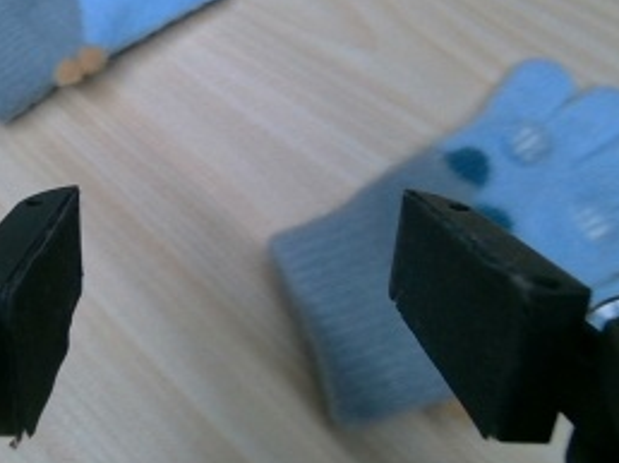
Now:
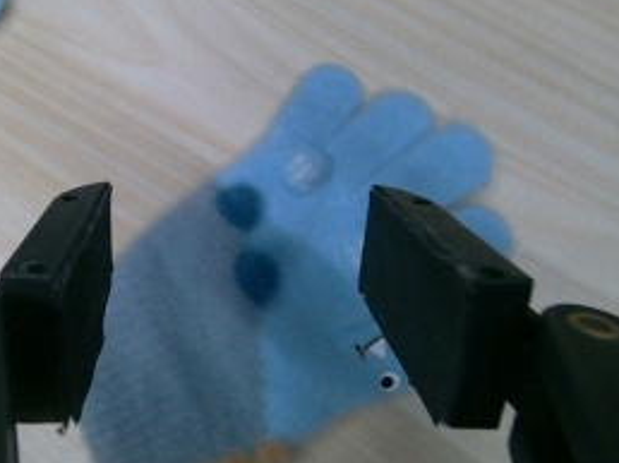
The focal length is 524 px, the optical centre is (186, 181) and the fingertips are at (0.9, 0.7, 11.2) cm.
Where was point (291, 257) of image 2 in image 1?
[514, 220]
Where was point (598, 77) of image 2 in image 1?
out of view
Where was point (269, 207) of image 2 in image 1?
[495, 172]
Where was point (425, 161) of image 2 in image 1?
out of view
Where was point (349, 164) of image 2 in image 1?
[567, 143]
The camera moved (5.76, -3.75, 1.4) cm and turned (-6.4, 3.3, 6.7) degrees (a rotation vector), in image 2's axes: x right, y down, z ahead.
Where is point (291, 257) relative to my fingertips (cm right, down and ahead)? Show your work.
Match in image 1: (514, 220)
Lens distortion: small
Corrected for the turn = (514, 220) rotated by (6.4, -3.3, -6.7) degrees = (473, 126)
Shift in x = 473 − 291 = 182 px
Pixels from centre = 473 − 186 = 287 px
Depth = (focal length × move right − pixels from centre × move ahead) ÷ shift = (524 × 5.76 − 287 × 1.4) ÷ 182 = (3018.24 − 401.8) ÷ 182 = 2616.44 ÷ 182 = 14.4 cm
Right of the camera = (x − centre x) × depth ÷ focal length = (291 − 186) × 14.4 ÷ 524 = 2.9 cm
Down from the camera = (y − centre y) × depth ÷ focal length = (257 − 181) × 14.4 ÷ 524 = 2.1 cm
Offset = (right, down, depth) − fingertips = (2.9, 2.1, 14.4) − (0.9, 0.7, 11.2) = (2.0, 1.4, 3.2) cm
Between the fingers? no
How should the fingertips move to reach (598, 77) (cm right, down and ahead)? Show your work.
Match in image 1: out of view, so can't triangulate
Depth ≈ 15.0 cm
Right of the camera ≈ 12.0 cm
Down from the camera ≈ -3.0 cm
Offset = (right, down, depth) − fingertips = (12.0, -3.0, 15.0) − (0.9, 0.7, 11.2) = (11.1, -3.7, 3.8) cm
Between the fingers? no
